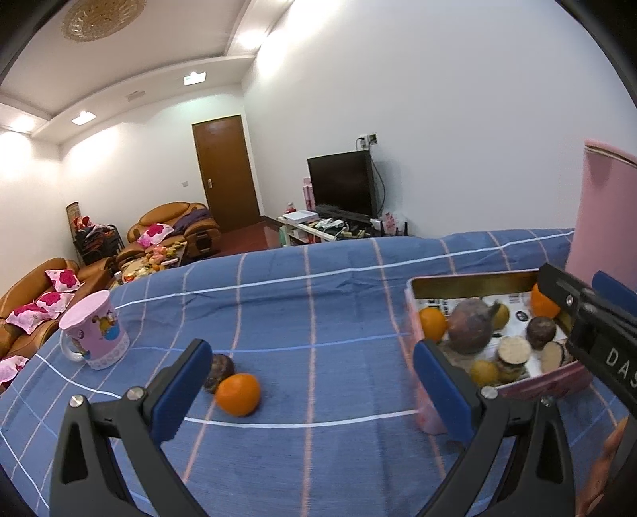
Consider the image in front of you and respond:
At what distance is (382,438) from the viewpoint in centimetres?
13.9

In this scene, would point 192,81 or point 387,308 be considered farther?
point 192,81

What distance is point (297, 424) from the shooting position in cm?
16.2

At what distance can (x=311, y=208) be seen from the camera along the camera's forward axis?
7.604 ft

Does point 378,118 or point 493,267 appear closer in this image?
point 493,267

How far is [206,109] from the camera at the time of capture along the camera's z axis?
3310 millimetres

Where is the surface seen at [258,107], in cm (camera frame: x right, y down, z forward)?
(-80.6, -249.8, 303.4)

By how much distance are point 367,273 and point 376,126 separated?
4.875ft

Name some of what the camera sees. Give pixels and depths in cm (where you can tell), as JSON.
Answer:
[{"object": "pink tin box", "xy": [414, 290]}, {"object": "pink cartoon mug", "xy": [95, 330]}, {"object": "tall pink kettle", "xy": [605, 207]}, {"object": "large purple-brown fruit", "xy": [470, 326], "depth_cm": 17.2}, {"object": "dark passion fruit", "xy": [218, 372], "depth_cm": 19.4}]

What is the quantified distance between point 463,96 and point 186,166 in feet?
13.330

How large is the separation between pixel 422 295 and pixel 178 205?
3973mm

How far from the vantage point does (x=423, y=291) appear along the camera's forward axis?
247mm

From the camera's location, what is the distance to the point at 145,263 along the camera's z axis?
1.714 m

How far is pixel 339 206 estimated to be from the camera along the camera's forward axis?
180.9cm

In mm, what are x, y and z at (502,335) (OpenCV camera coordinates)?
(199, 67, 190)

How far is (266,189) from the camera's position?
383.2cm

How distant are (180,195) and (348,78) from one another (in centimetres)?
334.3

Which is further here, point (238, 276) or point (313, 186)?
point (313, 186)
